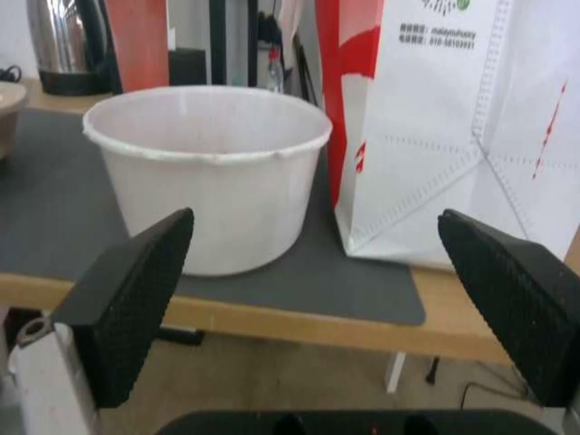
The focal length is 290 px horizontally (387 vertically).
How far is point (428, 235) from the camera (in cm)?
25.7
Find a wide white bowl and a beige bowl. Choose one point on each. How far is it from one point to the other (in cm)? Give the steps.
Wide white bowl: at (214, 145), depth ≈ 40.0 cm
Beige bowl: at (9, 104), depth ≈ 35.8 cm
Gap in the image plane ≈ 24.5 cm
Depth gap = 40.0 - 35.8 = 4.2 cm
Straight-line distance = √(gap in the image plane² + depth gap²) = √(24.5² + 4.2²) = 24.9 cm
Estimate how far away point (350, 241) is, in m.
0.270
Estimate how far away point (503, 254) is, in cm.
8.8
